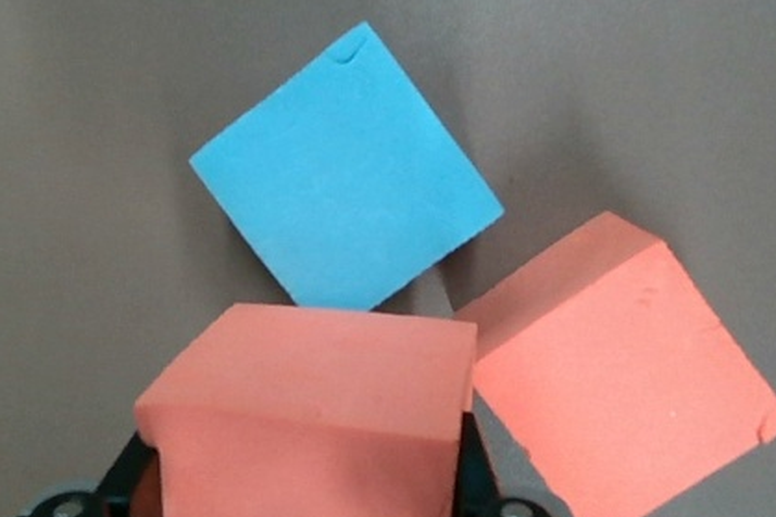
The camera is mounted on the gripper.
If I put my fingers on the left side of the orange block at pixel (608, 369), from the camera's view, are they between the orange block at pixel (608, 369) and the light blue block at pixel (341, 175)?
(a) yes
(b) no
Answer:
a
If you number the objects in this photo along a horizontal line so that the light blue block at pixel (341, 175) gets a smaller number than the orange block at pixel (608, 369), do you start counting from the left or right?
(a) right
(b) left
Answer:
b
